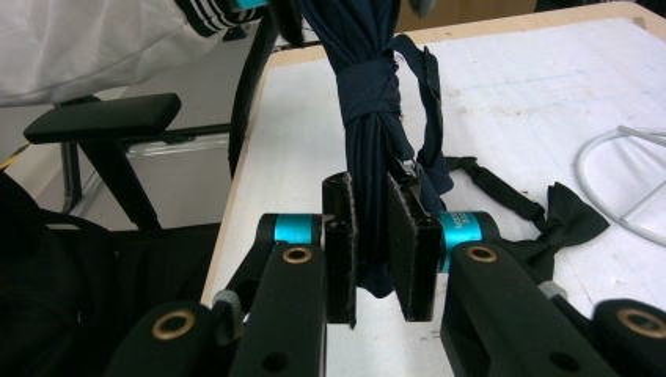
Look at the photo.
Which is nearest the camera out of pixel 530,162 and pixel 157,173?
pixel 530,162
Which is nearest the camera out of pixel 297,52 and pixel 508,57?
pixel 508,57
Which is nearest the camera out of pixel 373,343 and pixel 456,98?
pixel 373,343
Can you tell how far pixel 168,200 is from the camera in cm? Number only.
137.0
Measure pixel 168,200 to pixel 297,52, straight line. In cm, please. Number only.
105.1
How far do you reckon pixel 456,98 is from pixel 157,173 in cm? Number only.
143.7
